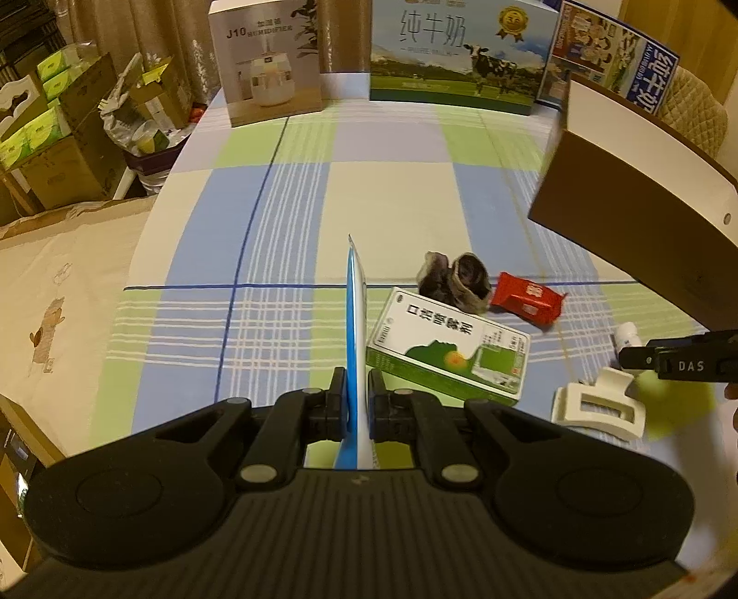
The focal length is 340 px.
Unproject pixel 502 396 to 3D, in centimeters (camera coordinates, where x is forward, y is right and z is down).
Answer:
(21.3, 9.6, 7.0)

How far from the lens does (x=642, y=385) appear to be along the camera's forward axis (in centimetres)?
23.6

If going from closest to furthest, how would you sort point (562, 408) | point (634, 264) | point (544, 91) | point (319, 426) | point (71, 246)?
point (319, 426) → point (562, 408) → point (634, 264) → point (544, 91) → point (71, 246)

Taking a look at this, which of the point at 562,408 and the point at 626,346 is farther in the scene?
the point at 626,346

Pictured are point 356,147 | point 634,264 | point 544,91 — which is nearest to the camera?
point 634,264

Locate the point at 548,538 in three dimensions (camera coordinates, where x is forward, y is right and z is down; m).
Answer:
(0.038, 0.030, 0.039)

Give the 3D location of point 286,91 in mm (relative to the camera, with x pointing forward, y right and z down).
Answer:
(407, -102, -276)

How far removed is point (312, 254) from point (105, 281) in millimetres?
608

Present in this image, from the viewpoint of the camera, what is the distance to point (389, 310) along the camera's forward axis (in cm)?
24.9

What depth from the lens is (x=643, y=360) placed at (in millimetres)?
195

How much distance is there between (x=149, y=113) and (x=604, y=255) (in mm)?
1070

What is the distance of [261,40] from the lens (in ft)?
1.084

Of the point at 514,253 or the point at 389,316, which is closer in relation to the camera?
the point at 389,316

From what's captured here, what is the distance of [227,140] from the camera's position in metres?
0.413

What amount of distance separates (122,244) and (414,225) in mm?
708

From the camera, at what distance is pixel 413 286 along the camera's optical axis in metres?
0.295

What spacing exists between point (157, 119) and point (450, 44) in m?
0.804

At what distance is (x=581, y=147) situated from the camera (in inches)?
9.62

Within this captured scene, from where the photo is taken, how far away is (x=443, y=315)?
0.247 m

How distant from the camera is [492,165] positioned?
0.392 m

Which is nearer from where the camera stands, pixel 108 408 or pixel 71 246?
pixel 108 408

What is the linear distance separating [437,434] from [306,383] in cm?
18.5

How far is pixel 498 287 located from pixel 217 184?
1.059 ft
